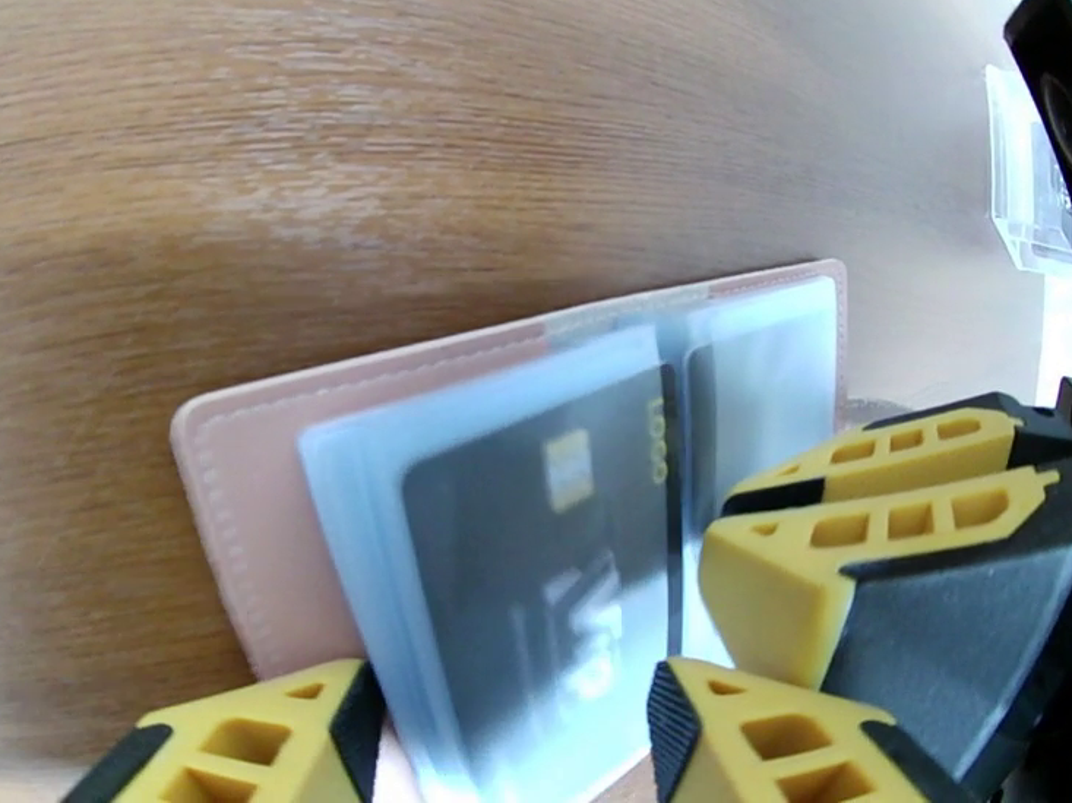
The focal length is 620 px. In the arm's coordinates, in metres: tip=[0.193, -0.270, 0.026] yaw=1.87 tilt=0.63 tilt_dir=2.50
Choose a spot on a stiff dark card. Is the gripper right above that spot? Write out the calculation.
Stiff dark card: pixel (552, 572)
Going straight down, the gripper lands at: (511, 655)
Offset right in the image ≈ 0.009 m
Offset up in the image ≈ 0.014 m
Image right, in the arm's axes = (cos(yaw), sin(yaw)) = (cos(1.87), sin(1.87)) = (-0.295, 0.956)
Image up, in the arm's axes = (-sin(yaw), cos(yaw)) = (-0.956, -0.295)
Move = offset right * image right + offset up * image up = 0.009 * (-0.295, 0.956) + 0.014 * (-0.956, -0.295) = (-0.016, 0.004) m
Goal = tip + move = (0.193, -0.270) + (-0.016, 0.004) = (0.177, -0.266) m
Length of the move = sqrt((-0.016)^2 + 0.004^2) = 0.016 m
Lined up (within 0.02 m)? 0.016 < 0.02, so yes
